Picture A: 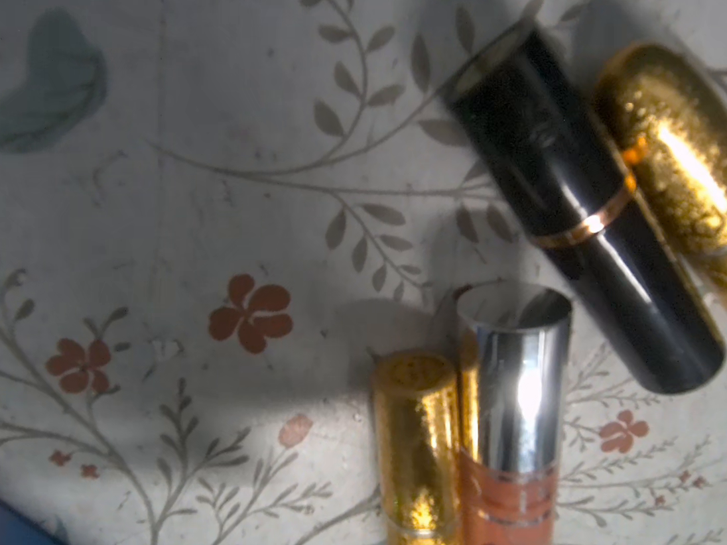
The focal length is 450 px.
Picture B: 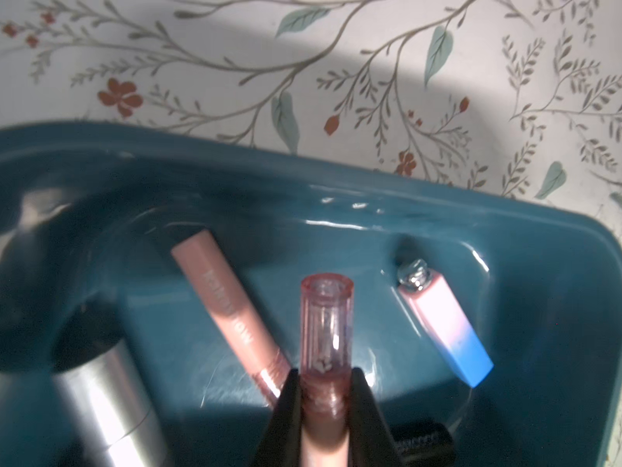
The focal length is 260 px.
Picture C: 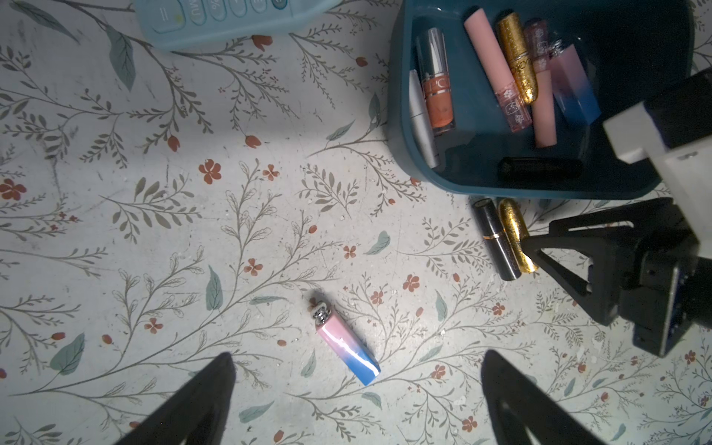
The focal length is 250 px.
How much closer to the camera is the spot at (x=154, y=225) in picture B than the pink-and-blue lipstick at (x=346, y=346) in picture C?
9.8 cm.
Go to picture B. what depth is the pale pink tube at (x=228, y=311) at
11.4 cm.
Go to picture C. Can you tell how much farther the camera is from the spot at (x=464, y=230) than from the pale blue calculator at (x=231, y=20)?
7.5 cm.
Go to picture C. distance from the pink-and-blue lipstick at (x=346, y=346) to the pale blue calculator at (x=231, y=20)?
24.6 cm.
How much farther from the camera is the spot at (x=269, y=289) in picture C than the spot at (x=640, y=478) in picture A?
9.0 cm.
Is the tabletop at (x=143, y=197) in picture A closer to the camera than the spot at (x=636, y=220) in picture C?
Yes.
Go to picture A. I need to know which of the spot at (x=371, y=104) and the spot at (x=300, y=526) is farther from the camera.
The spot at (x=300, y=526).
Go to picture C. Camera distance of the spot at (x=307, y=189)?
21.4 cm.
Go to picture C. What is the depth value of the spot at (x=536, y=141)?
24.2 cm.
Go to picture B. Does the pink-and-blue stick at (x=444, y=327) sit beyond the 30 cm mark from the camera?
No.
